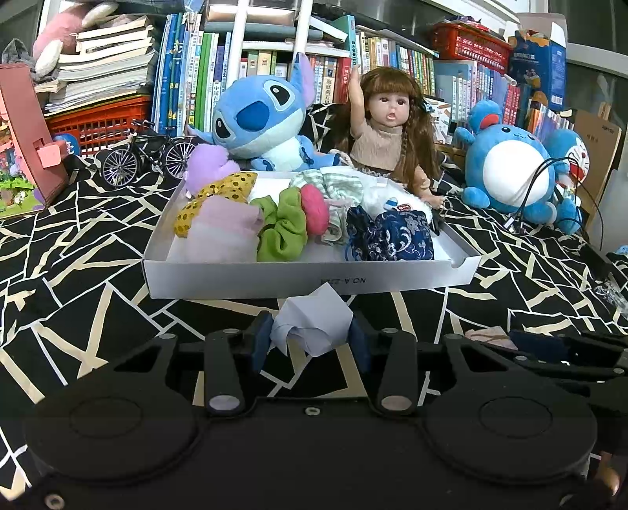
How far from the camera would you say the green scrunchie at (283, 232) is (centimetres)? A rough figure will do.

25 centimetres from the camera.

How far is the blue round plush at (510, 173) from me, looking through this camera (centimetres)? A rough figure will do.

Its depth is about 44 centimetres.

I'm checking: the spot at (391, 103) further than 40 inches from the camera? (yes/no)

No

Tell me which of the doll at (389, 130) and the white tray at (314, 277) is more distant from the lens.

I'd go with the doll.

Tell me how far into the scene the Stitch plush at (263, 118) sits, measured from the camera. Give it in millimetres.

It's about 370 millimetres away.

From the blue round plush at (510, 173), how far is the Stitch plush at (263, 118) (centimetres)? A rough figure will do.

Around 44 centimetres, point to point.

